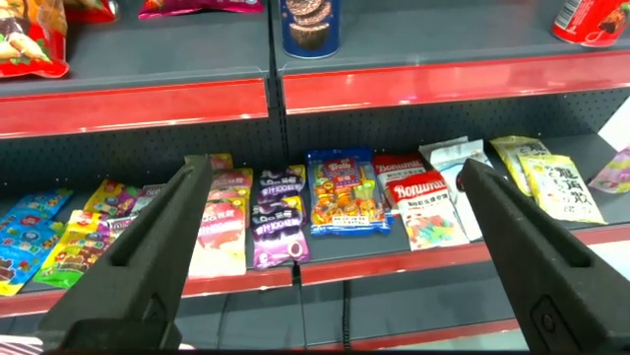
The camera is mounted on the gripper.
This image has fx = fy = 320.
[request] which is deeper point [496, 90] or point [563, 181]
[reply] point [563, 181]
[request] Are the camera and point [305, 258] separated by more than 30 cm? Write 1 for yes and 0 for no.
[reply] 1
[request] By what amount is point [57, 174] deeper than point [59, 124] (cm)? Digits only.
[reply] 45.3
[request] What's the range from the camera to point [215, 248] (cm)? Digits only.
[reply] 66.8
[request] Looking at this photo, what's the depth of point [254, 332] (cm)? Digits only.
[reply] 98.1
